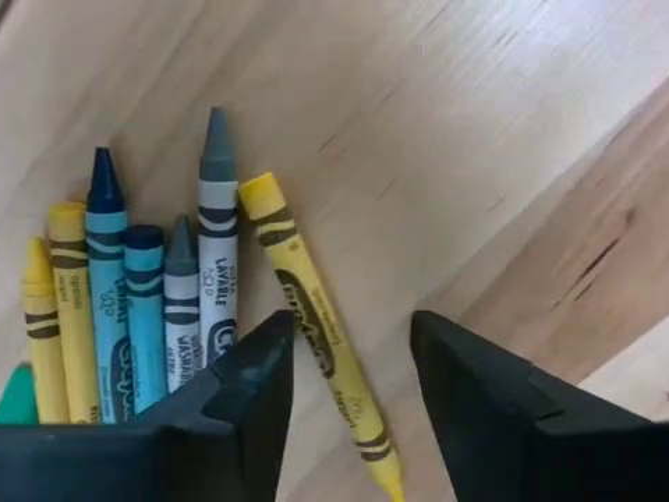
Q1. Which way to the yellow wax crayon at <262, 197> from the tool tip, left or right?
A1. Relative to the end effector, the yellow wax crayon at <262, 197> falls on the left.

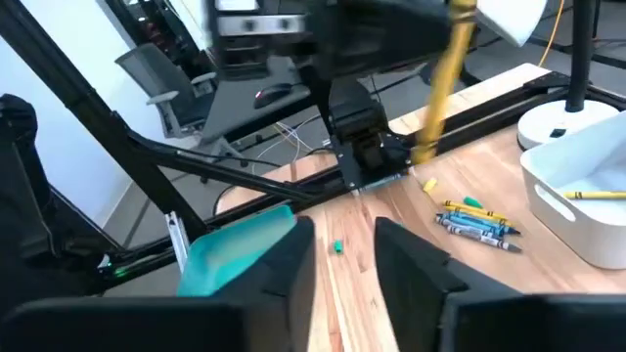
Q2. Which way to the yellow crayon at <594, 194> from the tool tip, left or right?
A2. Relative to the end effector, the yellow crayon at <594, 194> falls on the right.

